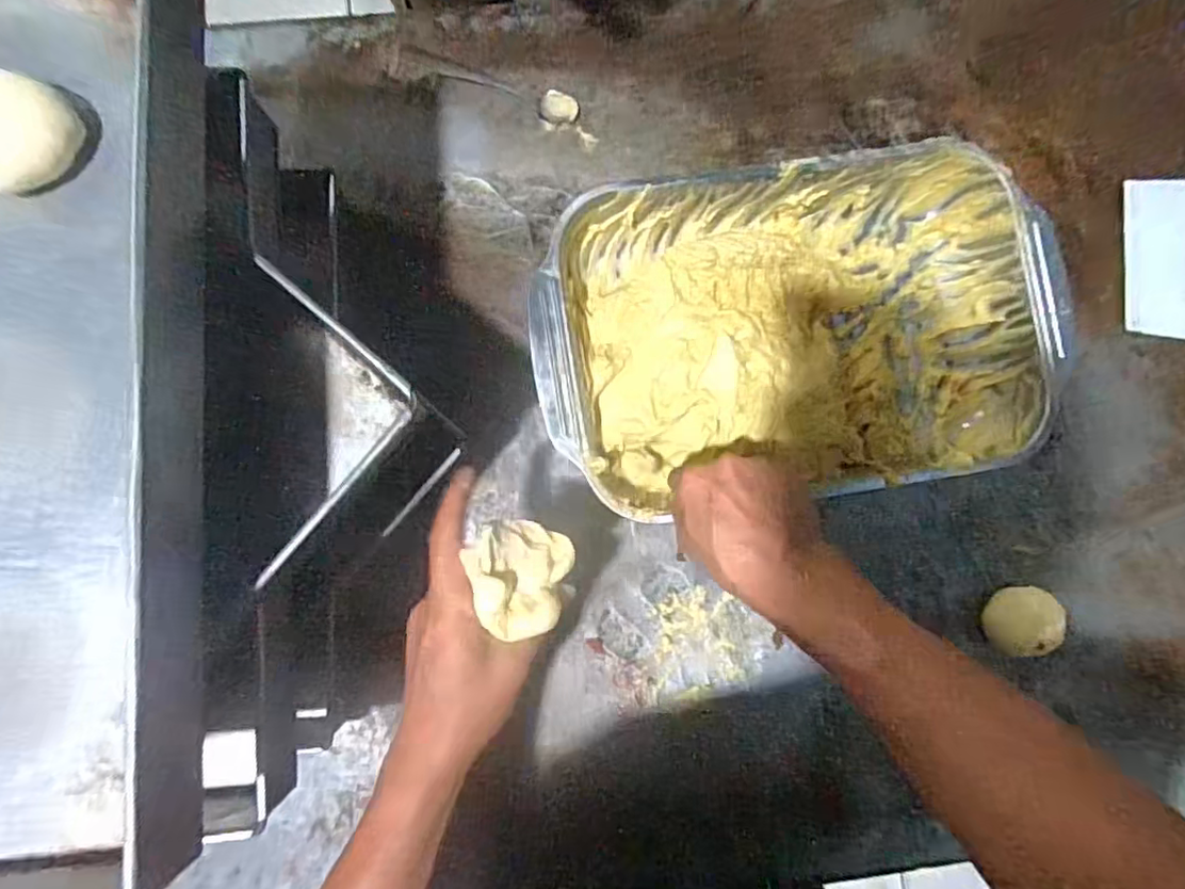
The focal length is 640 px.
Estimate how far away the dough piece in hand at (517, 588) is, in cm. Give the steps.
Edges: (517, 519), (517, 642)
Physical size across the view ≈ 7.5 cm
Size in the image = 642 - 519 = 123 px
Depth = focal length · physical size / size in the image = 640 · 7.5 / 123 = 39.0 cm
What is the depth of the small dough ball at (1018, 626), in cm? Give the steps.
Edges: (980, 621), (1068, 621)
Physical size across the view ≈ 7.8 cm
Size in the image = 1068 - 980 = 88 px
Depth = focal length · physical size / size in the image = 640 · 7.8 / 88 = 56.7 cm
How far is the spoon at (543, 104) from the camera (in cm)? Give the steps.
Edges: (402, 52), (581, 112)
Physical size across the view ≈ 17.1 cm
Size in the image = √((581 - 402)² + (112 - 52)²) = 189 px
Depth = focal length · physical size / size in the image = 640 · 17.1 / 189 = 57.9 cm
